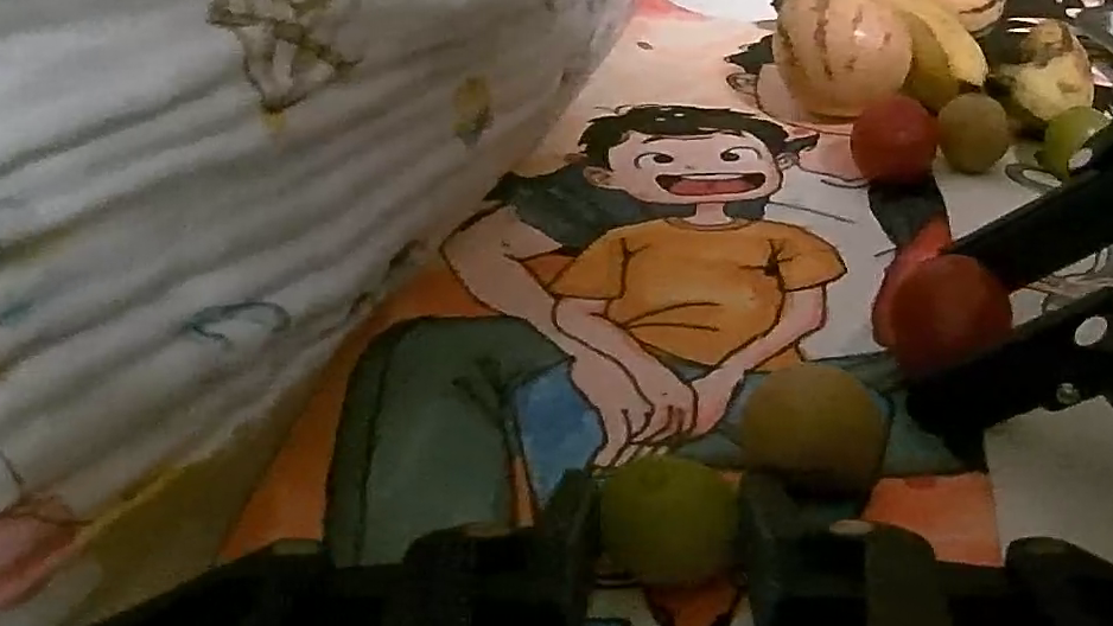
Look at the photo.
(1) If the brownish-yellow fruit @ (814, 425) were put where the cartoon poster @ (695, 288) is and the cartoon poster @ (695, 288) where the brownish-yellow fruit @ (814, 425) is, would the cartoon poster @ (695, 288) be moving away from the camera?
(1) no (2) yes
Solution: 1
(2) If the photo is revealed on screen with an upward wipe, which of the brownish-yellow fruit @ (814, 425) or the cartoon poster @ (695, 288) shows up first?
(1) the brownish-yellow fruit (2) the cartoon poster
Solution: 1
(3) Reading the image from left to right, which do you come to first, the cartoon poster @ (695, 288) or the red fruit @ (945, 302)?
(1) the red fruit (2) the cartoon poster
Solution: 2
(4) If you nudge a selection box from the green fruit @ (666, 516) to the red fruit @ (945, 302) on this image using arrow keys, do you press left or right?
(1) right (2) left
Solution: 1
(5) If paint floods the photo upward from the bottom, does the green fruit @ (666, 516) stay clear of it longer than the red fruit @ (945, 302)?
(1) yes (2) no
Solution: 2
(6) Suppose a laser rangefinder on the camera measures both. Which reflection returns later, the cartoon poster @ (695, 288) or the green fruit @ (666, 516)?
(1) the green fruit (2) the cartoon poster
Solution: 2
